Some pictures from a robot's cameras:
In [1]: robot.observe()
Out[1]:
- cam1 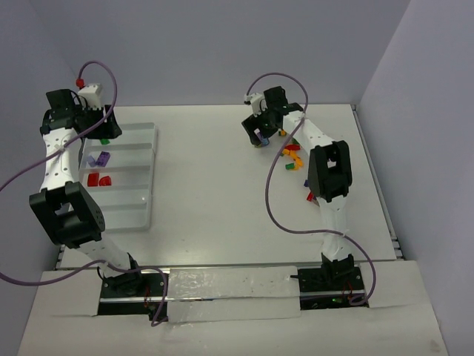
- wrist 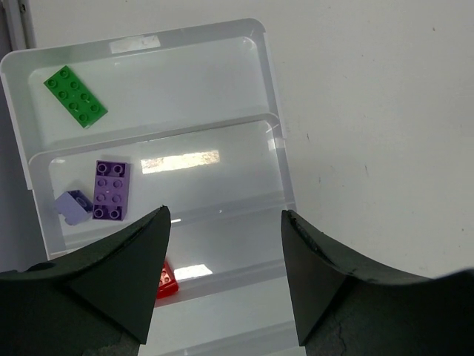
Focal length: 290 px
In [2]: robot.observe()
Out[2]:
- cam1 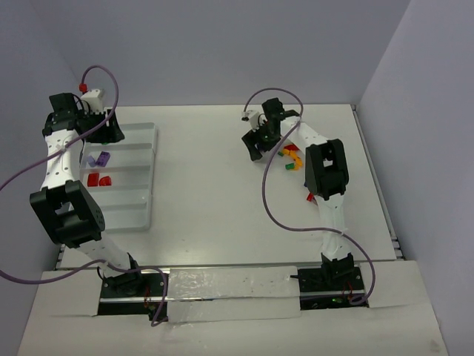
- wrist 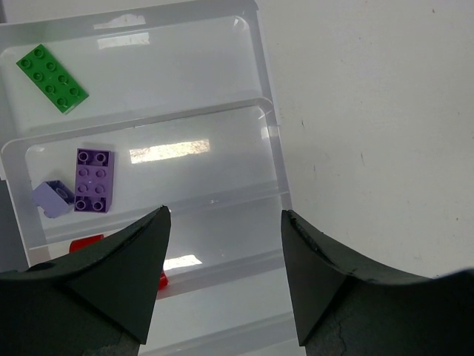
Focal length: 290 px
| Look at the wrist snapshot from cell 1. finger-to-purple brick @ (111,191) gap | 0.204 metres |
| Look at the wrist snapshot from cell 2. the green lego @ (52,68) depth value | 0.289 metres |
